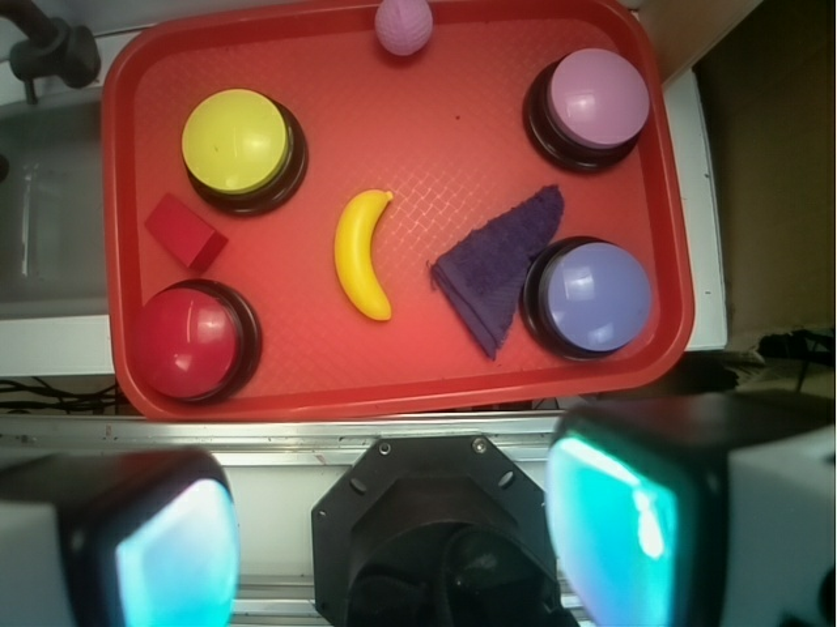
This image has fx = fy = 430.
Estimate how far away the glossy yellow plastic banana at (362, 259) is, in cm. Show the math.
Actual size ≈ 8.0 cm
Edge pixels: (362, 314), (363, 192)
Size in the image = sqrt((363 - 362)^2 + (314 - 192)^2) = 122 px
Distance from the camera = focal length * actual size / size in the image = 430 * 8.0 / 122 = 28.2 cm
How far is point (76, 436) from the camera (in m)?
0.28
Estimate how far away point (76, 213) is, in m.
0.30
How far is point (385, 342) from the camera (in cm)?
29.4
